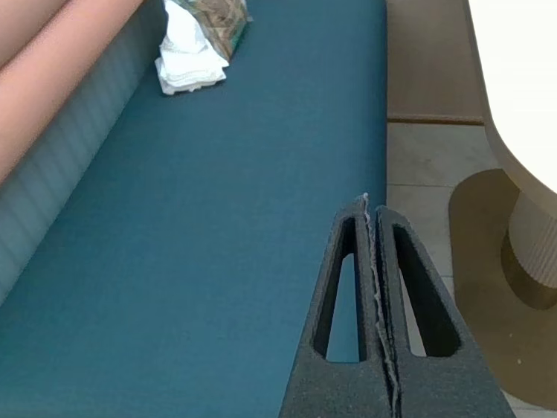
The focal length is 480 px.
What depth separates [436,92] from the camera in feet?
5.23

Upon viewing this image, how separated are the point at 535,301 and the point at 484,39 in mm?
812

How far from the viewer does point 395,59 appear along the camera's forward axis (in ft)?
5.07

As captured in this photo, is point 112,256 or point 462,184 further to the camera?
point 462,184

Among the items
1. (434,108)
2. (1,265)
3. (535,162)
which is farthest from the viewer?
(434,108)

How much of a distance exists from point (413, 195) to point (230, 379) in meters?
1.01

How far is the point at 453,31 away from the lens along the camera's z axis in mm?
1440

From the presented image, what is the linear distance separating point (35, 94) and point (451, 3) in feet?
3.78

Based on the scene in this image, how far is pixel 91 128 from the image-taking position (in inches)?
35.87

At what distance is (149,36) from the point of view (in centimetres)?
109.2

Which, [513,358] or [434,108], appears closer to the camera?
[513,358]

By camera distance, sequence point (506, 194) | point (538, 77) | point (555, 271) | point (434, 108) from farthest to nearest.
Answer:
point (434, 108) → point (506, 194) → point (555, 271) → point (538, 77)

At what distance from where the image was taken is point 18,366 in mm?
634

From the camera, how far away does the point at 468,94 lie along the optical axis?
156.4cm

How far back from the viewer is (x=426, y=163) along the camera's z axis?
5.050ft

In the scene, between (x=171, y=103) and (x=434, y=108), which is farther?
(x=434, y=108)

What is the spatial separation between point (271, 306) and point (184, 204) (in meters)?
0.25

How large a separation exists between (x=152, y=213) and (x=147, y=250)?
0.256 feet

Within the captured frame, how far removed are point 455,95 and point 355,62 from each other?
67.2 cm

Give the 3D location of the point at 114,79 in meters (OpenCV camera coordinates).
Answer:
(-0.315, -0.250, 0.982)

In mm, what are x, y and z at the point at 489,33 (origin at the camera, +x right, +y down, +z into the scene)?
(225, -187, 506)

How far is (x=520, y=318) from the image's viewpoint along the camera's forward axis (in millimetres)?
1095

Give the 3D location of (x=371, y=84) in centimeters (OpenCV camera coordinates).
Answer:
(19.4, -25.9, 100.6)
